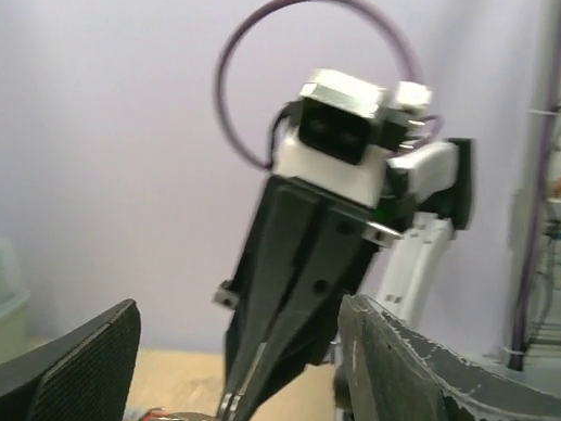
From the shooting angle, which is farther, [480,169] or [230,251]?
[230,251]

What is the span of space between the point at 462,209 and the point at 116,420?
0.544 meters

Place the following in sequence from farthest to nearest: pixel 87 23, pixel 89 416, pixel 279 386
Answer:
1. pixel 87 23
2. pixel 279 386
3. pixel 89 416

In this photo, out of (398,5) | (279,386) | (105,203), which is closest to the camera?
(279,386)

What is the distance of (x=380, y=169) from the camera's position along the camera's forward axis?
24.1cm

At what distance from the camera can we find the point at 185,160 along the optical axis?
79.5 centimetres

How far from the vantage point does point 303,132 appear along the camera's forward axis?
0.237 meters

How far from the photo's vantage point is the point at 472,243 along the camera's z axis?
0.767 m

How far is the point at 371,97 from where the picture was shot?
229 mm

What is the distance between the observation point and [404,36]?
711mm

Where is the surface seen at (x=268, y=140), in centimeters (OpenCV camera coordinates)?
(-2.0, -11.4, 77.1)

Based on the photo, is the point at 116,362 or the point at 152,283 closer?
the point at 116,362

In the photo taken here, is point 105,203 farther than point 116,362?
Yes

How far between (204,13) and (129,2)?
125 mm

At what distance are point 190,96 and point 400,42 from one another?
34.0cm

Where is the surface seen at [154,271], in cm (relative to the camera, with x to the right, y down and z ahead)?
(-23.1, 11.3, 84.8)

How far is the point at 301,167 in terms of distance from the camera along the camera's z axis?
0.241 m

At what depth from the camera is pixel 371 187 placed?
24.0cm

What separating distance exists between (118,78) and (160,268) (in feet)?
1.104

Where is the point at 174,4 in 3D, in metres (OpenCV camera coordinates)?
(-0.168, -0.325, 0.742)

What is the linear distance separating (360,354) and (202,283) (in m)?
0.731

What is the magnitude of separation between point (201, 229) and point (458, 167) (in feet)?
1.450

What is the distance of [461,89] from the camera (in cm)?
71.7
